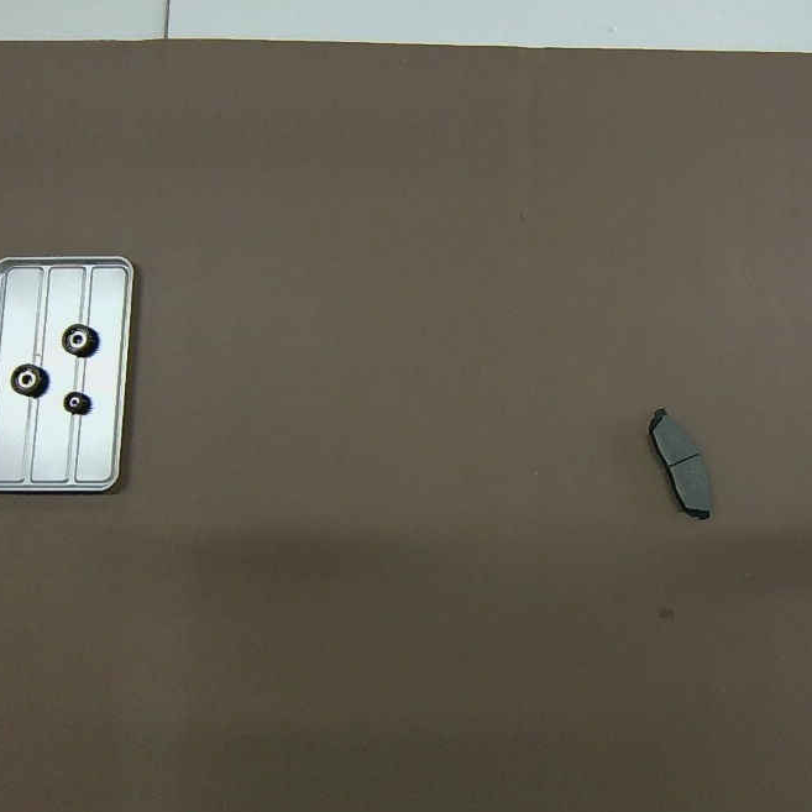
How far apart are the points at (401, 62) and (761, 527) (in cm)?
62.7
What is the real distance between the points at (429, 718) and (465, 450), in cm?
26.5
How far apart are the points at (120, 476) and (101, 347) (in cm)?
13.4
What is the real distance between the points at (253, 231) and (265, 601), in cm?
38.2
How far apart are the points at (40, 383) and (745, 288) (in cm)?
73.4
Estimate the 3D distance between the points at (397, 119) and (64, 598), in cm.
59.8
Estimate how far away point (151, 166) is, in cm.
90.2
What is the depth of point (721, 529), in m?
0.86
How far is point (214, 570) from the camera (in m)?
0.85
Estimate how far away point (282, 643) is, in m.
0.84
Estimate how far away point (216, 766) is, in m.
0.82
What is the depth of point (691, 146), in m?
0.92
